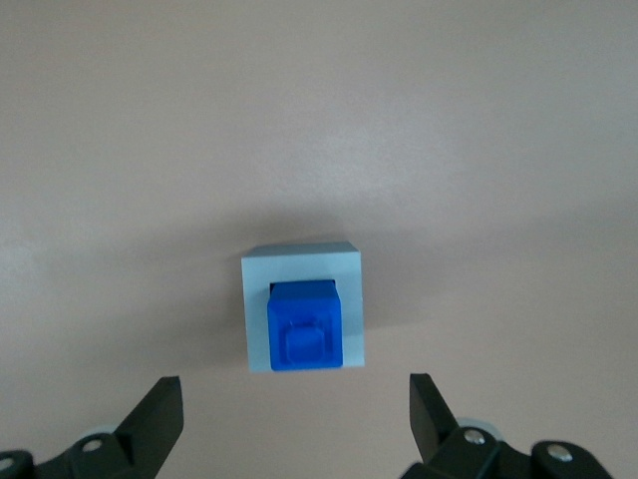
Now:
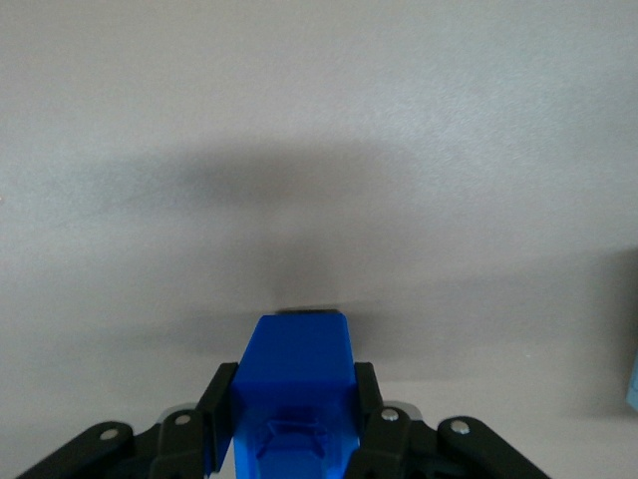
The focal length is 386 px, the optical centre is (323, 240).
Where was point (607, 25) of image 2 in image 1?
[195, 145]
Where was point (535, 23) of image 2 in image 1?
[162, 146]
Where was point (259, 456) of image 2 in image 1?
moved
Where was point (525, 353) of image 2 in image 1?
[198, 316]
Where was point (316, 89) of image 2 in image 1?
[58, 188]
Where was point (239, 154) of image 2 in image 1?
[21, 225]
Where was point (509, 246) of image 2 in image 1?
[175, 257]
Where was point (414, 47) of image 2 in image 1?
[104, 162]
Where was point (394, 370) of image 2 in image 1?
[128, 336]
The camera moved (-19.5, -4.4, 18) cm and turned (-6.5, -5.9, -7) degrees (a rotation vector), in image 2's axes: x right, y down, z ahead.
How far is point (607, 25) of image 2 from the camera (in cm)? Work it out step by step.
In image 1: (195, 145)
Lens distortion: small
With the camera's turn undone = (195, 145) rotated by (6.5, 5.9, 7) degrees = (249, 88)
Disparity in x = 249 - 607 = -358 px
Pixels from centre = 249 - 323 = -74 px
Depth = (focal length * move right - pixels from centre * move ahead) / disparity = (386 * (-19.5) - (-74) * 18) / (-358) = (-7527 - (-1332)) / (-358) = -6195 / (-358) = 17.3 cm
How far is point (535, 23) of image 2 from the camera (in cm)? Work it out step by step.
In image 1: (162, 146)
Lens distortion: small
With the camera's turn undone = (162, 146) rotated by (6.5, 5.9, 7) degrees = (217, 86)
Disparity in x = 217 - 535 = -318 px
Pixels from centre = 217 - 323 = -106 px
Depth = (focal length * move right - pixels from centre * move ahead) / disparity = (386 * (-19.5) - (-106) * 18) / (-318) = (-7527 - (-1908)) / (-318) = -5619 / (-318) = 17.7 cm
